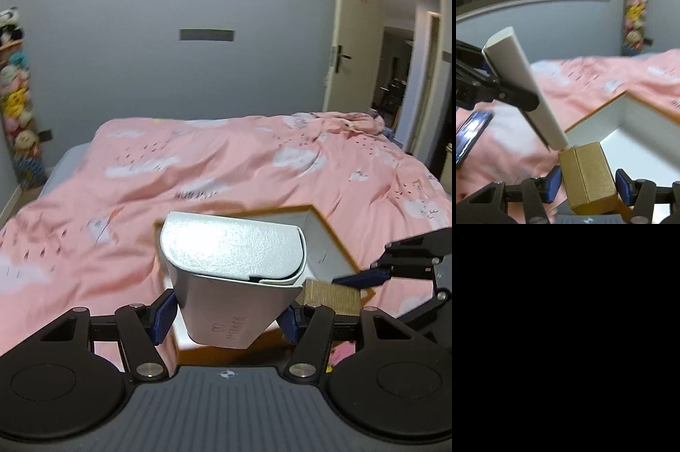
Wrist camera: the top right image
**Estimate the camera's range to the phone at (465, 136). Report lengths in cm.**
The phone at (465, 136) sits about 34.4 centimeters away.

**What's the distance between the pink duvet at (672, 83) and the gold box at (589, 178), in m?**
I get 0.554 meters.

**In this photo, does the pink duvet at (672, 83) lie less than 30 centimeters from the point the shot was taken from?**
no

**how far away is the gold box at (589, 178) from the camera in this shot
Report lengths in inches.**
Maybe 4.6 inches.

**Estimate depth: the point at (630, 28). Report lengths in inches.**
The depth is 68.7 inches.

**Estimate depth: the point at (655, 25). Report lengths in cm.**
Its depth is about 154.5 centimeters.

